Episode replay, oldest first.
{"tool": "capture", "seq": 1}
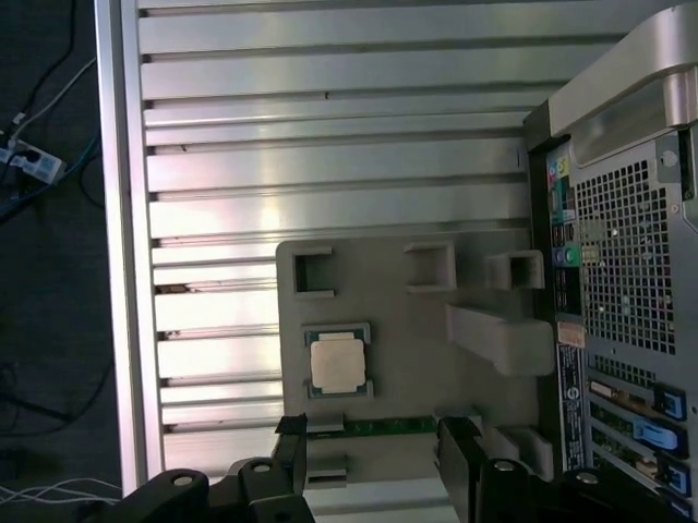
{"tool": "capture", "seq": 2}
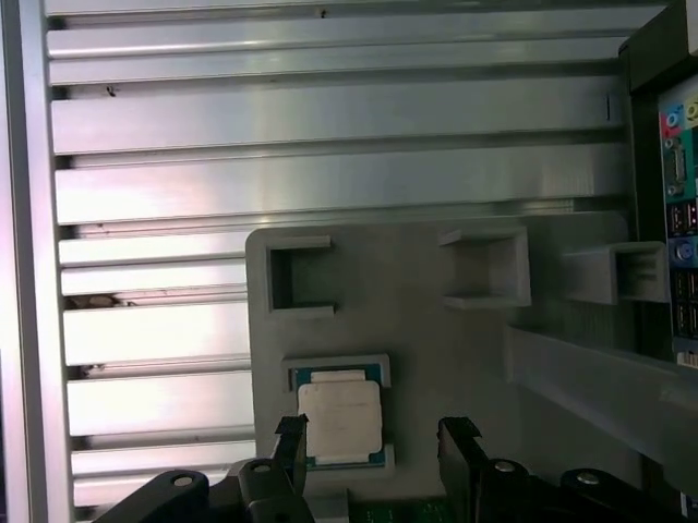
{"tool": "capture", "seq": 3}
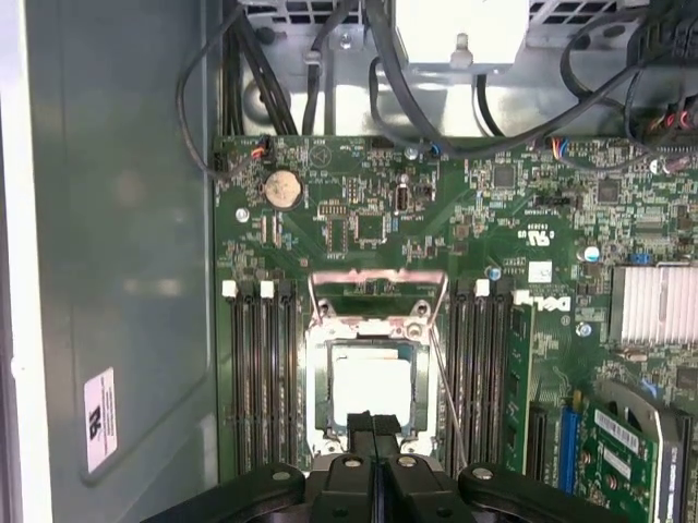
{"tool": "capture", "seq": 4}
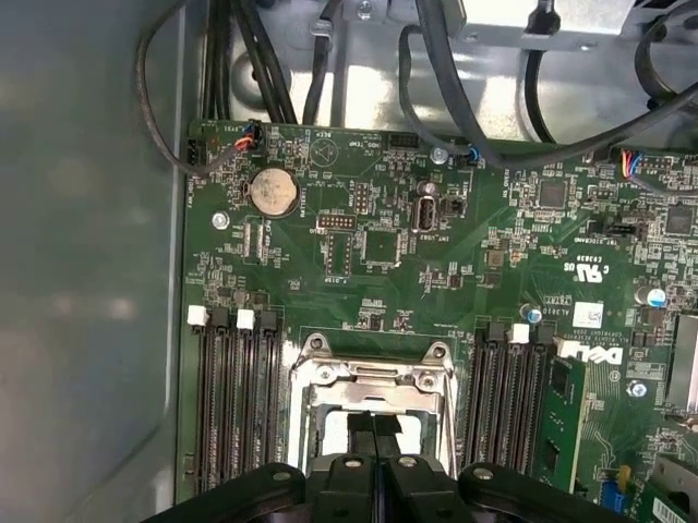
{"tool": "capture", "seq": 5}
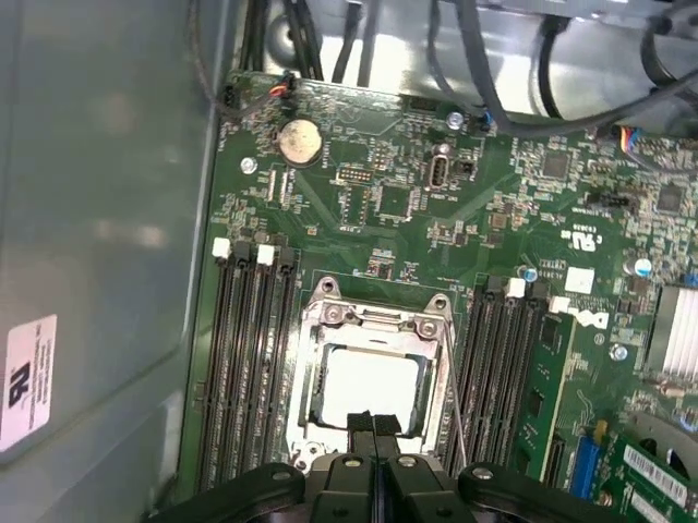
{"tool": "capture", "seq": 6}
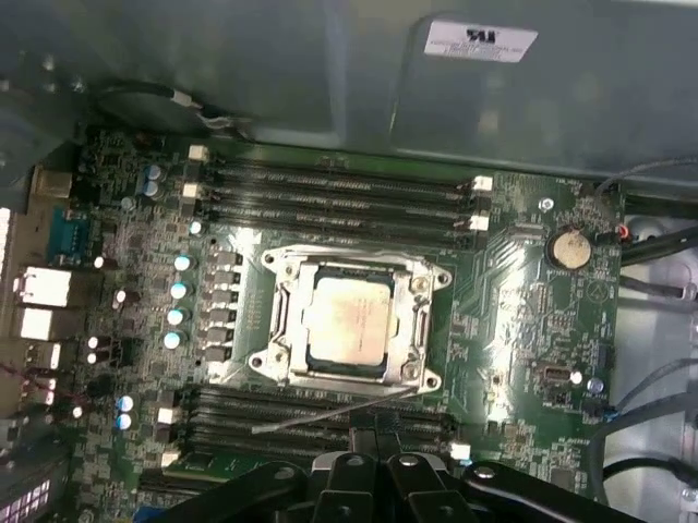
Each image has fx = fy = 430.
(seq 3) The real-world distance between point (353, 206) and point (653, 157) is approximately 17.0 centimetres.
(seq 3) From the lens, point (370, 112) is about 25.0 centimetres away.
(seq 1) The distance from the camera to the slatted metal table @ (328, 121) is 37.2 centimetres.
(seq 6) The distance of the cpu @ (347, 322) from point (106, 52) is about 15.9 centimetres.
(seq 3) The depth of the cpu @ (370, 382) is 24.5 centimetres.
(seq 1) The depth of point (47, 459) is 117.1 centimetres.
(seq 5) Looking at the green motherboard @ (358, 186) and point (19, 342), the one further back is the green motherboard @ (358, 186).
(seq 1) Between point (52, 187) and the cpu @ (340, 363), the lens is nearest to the cpu @ (340, 363).
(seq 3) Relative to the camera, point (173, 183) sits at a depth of 19.8 centimetres.
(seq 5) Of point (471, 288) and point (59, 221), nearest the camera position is point (59, 221).
